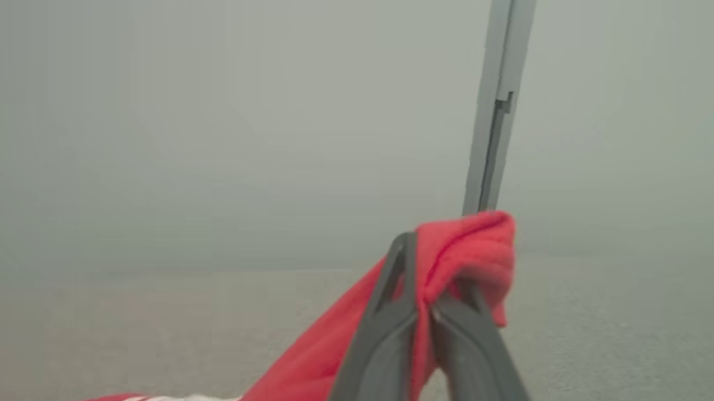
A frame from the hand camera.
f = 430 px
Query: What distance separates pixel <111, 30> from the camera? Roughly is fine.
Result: 0.59m
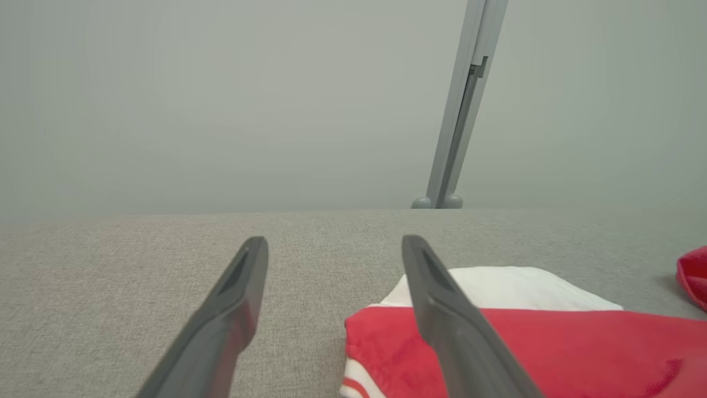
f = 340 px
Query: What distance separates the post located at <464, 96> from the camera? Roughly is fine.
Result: 0.63m
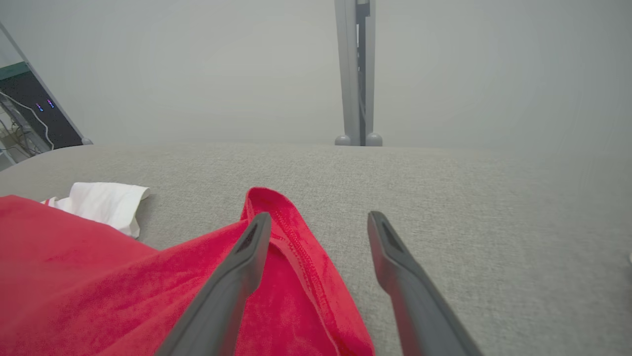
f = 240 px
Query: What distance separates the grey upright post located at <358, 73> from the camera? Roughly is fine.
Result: 0.50m
